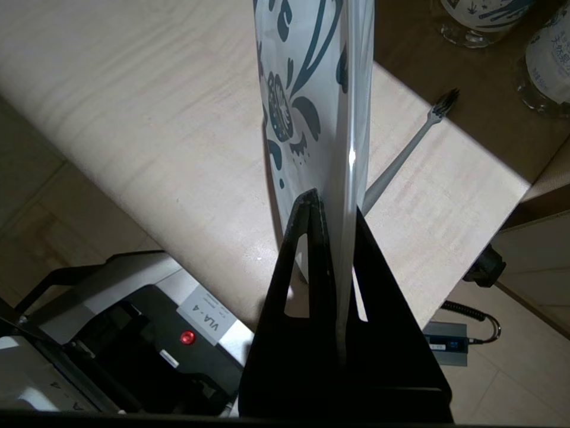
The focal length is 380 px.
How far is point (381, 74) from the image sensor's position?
292mm

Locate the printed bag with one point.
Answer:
(313, 71)

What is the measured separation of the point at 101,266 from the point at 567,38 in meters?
0.810

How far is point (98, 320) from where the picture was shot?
2.453 feet

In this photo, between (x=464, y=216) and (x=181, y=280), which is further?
(x=181, y=280)

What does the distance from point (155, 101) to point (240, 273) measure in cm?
13.9

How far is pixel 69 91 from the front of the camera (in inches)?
11.11

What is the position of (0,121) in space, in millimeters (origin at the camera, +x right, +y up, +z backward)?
(-819, 266, -1109)

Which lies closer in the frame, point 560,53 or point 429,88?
point 560,53

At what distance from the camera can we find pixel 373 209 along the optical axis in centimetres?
26.7

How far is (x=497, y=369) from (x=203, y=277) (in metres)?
0.969

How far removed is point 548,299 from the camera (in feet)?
2.864

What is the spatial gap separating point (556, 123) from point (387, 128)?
5.16 inches

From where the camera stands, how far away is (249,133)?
0.277 metres

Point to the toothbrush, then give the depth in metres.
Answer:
(411,145), 0.277 metres

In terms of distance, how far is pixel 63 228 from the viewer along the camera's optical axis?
104.1 cm

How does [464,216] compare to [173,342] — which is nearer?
[464,216]

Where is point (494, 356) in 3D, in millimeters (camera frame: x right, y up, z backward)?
(531, -361, -960)

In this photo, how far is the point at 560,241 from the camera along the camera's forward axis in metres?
0.676
